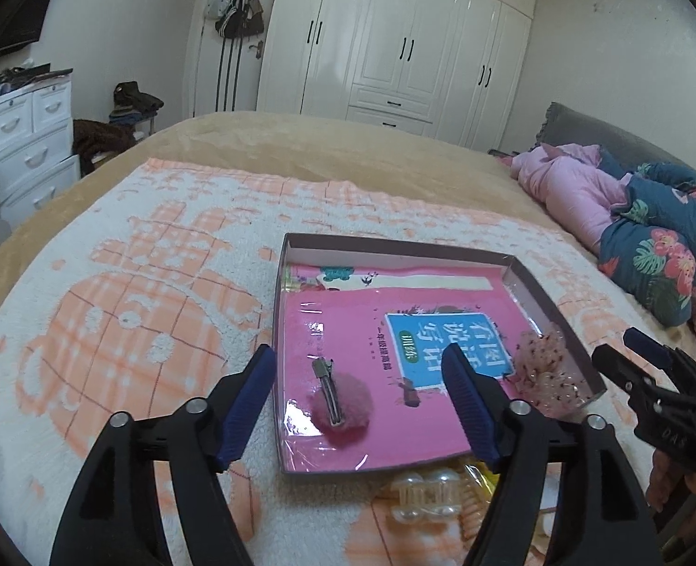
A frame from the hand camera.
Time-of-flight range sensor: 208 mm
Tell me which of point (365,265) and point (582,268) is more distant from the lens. Point (582,268)
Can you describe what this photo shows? A shallow box holding a pink booklet and some hair accessories sits on a patterned blanket on a bed, with a few more small items in front of it. Black robot grippers reach in from the bottom and the right. Behind the bed are tall pale wardrobes, a white chest of drawers and some rumpled bedding.
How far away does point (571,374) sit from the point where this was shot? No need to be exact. 8 inches
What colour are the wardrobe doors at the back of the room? The wardrobe doors are white.
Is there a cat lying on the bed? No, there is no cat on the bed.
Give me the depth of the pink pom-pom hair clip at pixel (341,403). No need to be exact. 7 inches
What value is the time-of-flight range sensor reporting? 208 mm
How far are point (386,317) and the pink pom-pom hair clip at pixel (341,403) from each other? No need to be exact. 5 inches
